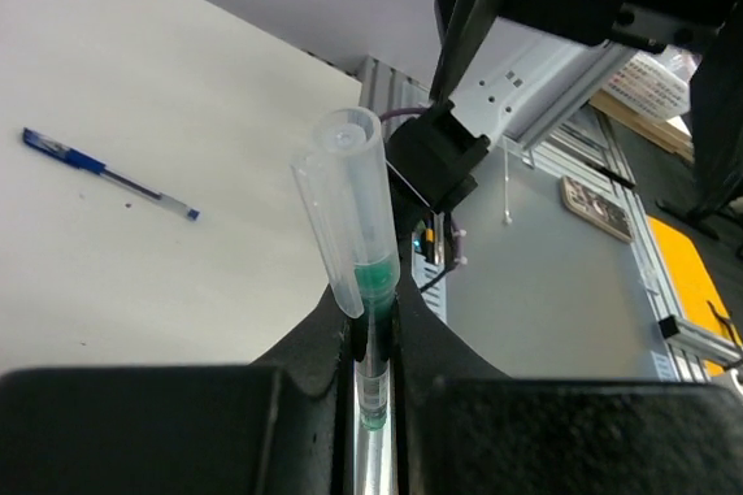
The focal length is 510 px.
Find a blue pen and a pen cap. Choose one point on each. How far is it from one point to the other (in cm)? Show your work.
Blue pen: pixel (62, 152), depth ≈ 40.9 cm
Pen cap: pixel (342, 172), depth ≈ 7.6 cm
Offset across the image ≈ 25.4 cm
Depth offset = 40.9 - 7.6 = 33.3 cm
Total distance = √(offset across the image² + depth offset²) = √(25.4² + 33.3²) = 41.9 cm
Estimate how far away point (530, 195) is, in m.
0.765
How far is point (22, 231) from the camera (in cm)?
36.4
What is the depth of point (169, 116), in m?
0.499
